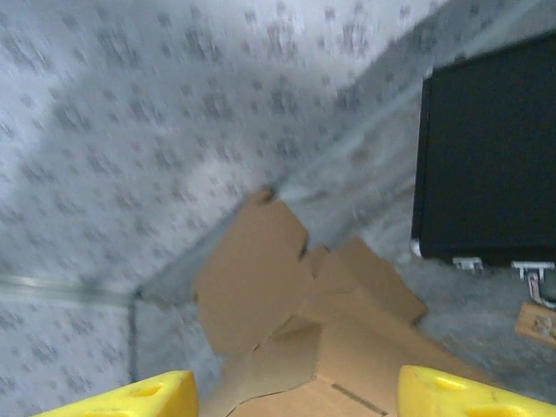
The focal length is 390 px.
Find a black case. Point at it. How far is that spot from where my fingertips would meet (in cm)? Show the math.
Where the fingertips would meet: pixel (297, 387), depth ≈ 9.3 cm
Black case: pixel (514, 174), depth ≈ 32.8 cm
Ahead = object depth − fingertip depth = 32.8 − 9.3 = 23.5 cm
Right of the fingertips ≈ 18.7 cm
Down from the fingertips ≈ -9.1 cm
Total distance = √(ahead² + right² + down²) = √(23.5² + 18.7² + (-9.1)²) = 31.4 cm
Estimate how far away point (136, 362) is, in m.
0.806
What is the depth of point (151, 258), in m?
0.781
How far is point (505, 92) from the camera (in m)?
0.349
